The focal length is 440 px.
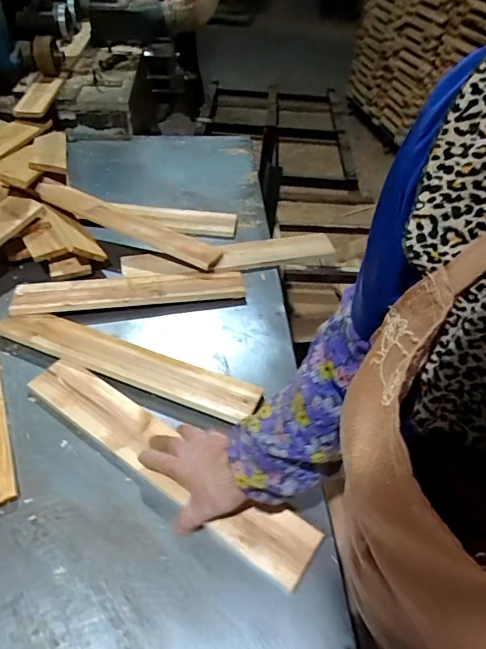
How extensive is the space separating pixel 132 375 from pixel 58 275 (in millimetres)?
297

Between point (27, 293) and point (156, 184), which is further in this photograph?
point (156, 184)

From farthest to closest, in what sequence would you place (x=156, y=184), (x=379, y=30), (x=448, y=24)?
1. (x=379, y=30)
2. (x=448, y=24)
3. (x=156, y=184)

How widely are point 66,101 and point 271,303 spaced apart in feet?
2.923

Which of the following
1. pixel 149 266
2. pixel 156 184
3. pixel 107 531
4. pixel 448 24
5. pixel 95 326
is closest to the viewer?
pixel 107 531

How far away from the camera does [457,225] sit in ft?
0.768

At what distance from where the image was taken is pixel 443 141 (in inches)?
9.19

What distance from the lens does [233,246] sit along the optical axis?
952 millimetres

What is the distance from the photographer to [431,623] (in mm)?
236

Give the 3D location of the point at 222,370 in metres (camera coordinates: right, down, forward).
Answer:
(-0.035, 0.078, 0.741)

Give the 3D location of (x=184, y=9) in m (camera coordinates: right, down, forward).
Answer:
(-0.178, -0.959, 1.320)

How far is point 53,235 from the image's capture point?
88.5 centimetres

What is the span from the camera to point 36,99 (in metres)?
1.193

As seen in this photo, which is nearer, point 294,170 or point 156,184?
point 156,184

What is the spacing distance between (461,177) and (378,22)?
8.055 feet

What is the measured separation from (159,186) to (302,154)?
1.404 m

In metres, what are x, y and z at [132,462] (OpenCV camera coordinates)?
(-0.155, 0.193, 0.611)

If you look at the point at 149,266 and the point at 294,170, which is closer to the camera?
the point at 149,266

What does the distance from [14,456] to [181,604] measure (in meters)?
0.308

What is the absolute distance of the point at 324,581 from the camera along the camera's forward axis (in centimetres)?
53.7

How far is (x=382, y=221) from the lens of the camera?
0.983ft

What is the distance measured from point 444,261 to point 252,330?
586 millimetres

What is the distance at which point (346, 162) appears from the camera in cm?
215.7
